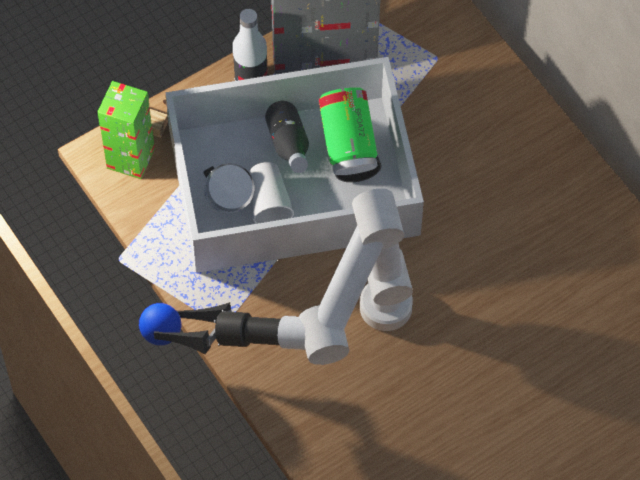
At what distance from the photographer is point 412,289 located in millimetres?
3809

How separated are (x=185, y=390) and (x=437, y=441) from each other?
1070 millimetres

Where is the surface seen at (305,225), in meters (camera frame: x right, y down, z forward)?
(-0.025, -0.025, 3.882)

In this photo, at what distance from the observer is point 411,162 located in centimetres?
392.6

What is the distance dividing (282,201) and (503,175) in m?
0.409

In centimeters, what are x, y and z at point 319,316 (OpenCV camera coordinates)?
(-0.1, 12.3, 366.4)

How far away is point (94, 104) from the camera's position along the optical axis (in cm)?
509.9

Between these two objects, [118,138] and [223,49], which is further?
[223,49]

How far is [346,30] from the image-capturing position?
4.019 metres

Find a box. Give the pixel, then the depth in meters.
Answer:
[126, 130], 3.907 meters

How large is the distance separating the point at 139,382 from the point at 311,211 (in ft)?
2.998

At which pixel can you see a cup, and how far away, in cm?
(269,194), 395.1 cm

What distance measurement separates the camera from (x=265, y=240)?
153.64 inches

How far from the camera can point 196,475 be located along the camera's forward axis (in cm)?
467.6

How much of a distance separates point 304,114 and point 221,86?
18.7cm

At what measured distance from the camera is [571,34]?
4.016 m

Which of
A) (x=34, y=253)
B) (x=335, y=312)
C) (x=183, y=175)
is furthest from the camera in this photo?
(x=34, y=253)

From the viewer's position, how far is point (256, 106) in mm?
4070

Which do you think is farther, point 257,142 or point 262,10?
point 262,10
